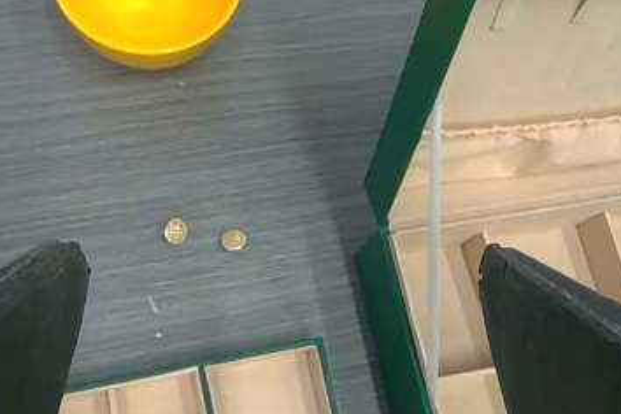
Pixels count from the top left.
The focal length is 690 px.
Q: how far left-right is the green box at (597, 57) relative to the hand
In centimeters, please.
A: Should be 14.9 cm to the right.
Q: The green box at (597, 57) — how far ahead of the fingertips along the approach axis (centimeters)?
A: Approx. 16.8 cm.
